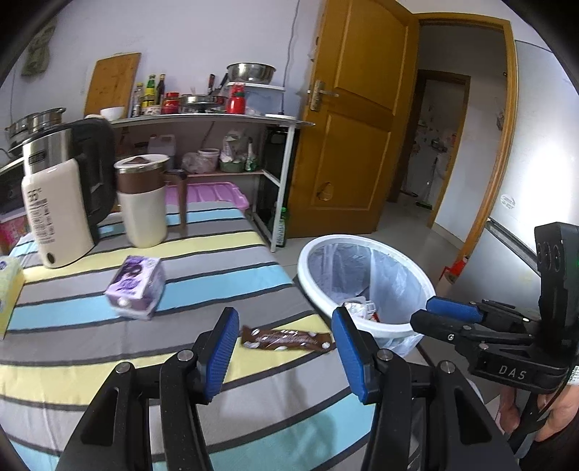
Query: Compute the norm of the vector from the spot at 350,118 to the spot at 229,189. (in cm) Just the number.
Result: 80.9
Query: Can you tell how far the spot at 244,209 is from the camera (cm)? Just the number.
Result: 97.8
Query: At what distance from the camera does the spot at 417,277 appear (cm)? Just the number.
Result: 36.7
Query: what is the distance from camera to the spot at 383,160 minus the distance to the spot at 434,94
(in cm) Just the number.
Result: -68.0
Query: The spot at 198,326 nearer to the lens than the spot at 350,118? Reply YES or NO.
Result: YES
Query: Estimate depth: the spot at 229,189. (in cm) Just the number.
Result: 111.9
